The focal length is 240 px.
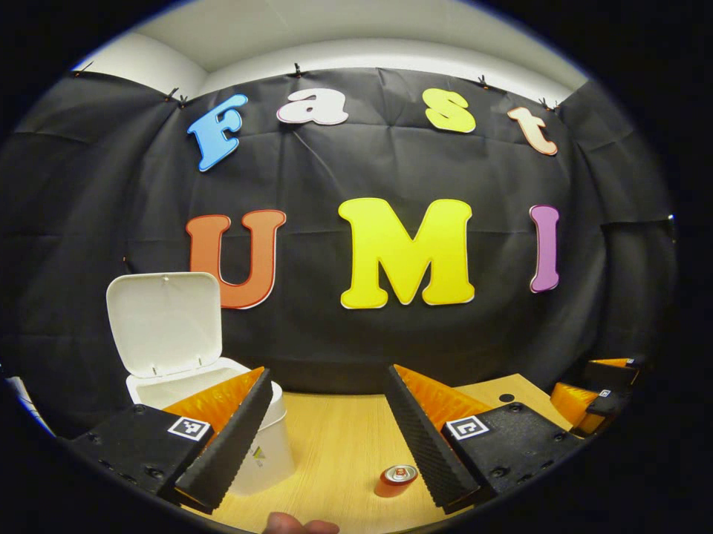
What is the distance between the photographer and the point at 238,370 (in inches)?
12.49

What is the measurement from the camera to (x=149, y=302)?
233 mm

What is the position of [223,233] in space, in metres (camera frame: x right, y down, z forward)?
(-0.360, -0.108, 0.568)

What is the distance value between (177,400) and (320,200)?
58.7cm

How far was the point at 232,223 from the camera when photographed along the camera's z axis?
574 millimetres

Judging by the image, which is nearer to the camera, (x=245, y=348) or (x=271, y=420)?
(x=271, y=420)

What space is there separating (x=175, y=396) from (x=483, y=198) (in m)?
0.86

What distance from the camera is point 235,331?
1.818ft

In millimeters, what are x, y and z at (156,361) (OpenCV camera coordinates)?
(-296, 161, 234)

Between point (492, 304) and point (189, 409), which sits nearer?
point (189, 409)

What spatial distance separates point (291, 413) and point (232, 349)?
10.44 inches

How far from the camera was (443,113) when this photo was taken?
0.61 meters

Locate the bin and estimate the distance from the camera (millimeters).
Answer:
(261, 444), 211 millimeters

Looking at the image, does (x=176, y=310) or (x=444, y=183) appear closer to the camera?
(x=176, y=310)

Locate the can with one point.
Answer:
[396,480]

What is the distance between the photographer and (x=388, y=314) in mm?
571

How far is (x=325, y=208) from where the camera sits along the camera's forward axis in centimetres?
57.6

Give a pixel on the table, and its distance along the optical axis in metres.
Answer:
(336, 444), 0.404 metres

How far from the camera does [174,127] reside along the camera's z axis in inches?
22.20

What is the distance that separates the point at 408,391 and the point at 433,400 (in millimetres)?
16
